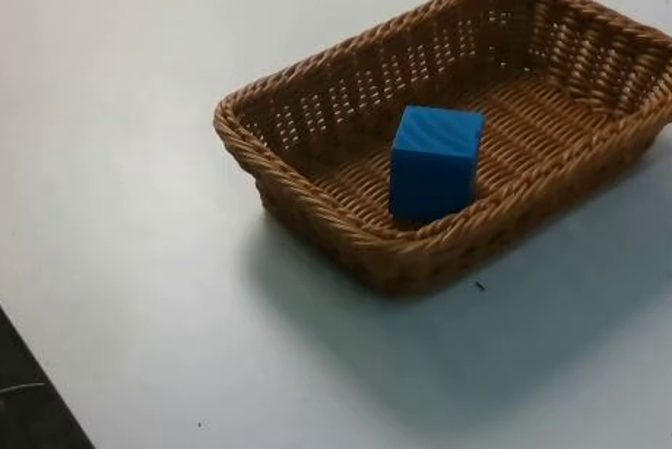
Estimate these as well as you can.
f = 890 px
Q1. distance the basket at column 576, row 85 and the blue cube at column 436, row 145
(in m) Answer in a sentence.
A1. The straight-line distance between the basket at column 576, row 85 and the blue cube at column 436, row 145 is 0.189 meters.

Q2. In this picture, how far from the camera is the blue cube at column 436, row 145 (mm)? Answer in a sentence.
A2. The depth of the blue cube at column 436, row 145 is 535 millimeters.

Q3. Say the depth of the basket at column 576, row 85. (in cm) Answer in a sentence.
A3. Relative to the camera, the basket at column 576, row 85 sits at a depth of 65.9 centimeters.

